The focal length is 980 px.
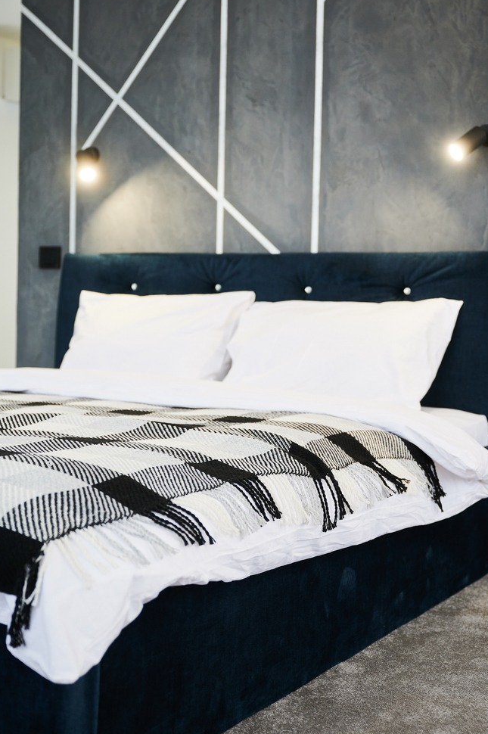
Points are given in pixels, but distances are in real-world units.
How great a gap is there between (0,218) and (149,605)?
16.1 ft

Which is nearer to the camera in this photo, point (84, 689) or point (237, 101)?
point (84, 689)

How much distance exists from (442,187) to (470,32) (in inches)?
20.5

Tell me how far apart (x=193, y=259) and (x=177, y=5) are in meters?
1.02

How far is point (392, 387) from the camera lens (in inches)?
115

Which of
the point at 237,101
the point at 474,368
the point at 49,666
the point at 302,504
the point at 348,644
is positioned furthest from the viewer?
the point at 237,101

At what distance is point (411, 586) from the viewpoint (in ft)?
8.09

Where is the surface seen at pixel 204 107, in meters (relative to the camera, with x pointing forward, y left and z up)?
(3.77, 0.15, 1.00)

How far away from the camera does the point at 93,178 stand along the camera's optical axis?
4024 mm

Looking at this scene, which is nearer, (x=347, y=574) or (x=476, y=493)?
(x=347, y=574)

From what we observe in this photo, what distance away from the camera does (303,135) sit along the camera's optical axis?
11.7ft

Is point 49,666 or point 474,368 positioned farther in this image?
point 474,368

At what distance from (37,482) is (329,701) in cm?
81

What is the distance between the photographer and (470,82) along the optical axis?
3280 mm

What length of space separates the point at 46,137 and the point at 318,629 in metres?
2.76

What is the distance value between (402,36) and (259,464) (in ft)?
6.97

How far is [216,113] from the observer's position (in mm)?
3752

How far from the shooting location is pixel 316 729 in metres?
1.83

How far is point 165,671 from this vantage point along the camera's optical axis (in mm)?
1575

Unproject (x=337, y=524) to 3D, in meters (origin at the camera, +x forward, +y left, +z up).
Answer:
(1.92, -0.18, -0.31)

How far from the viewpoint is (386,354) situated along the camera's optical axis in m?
2.95

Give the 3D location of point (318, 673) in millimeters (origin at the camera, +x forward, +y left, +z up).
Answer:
(2073, -156, -646)

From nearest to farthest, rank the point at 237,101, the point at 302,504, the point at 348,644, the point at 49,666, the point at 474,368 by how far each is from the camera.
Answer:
the point at 49,666 < the point at 302,504 < the point at 348,644 < the point at 474,368 < the point at 237,101
